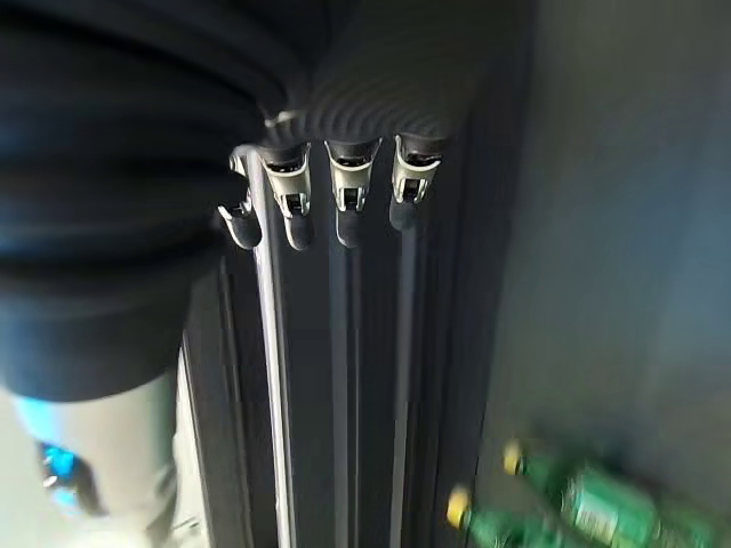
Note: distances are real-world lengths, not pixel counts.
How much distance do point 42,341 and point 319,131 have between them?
5.4 centimetres

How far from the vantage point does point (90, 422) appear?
6.4 cm

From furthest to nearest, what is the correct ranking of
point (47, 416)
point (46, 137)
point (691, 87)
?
point (691, 87) > point (47, 416) > point (46, 137)

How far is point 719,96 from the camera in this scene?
197 mm

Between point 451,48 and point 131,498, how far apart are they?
0.106 meters

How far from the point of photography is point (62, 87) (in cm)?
3.4

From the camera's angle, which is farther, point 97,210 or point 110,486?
point 110,486

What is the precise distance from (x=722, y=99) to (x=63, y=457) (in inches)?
12.69

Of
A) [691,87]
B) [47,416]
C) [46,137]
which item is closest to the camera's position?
[46,137]

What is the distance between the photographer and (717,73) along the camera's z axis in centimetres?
19.4

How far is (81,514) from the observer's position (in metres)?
0.077

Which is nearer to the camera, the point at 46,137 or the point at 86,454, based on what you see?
the point at 46,137

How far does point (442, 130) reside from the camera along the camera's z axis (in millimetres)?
71

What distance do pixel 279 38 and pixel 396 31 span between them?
1.8cm

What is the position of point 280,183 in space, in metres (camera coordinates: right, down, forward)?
(-0.029, -0.047, 0.158)

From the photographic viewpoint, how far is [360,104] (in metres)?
0.061

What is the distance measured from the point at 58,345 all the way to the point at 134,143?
32 mm

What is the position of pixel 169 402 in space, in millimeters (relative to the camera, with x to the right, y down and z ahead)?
(-35, 22, 71)

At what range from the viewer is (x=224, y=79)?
0.044m

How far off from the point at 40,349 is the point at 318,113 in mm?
55

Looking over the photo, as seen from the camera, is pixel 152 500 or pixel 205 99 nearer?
pixel 205 99

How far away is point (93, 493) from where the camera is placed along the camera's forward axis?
2.95 inches

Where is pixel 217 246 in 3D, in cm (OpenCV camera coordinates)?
(-2.1, -0.7, 5.9)
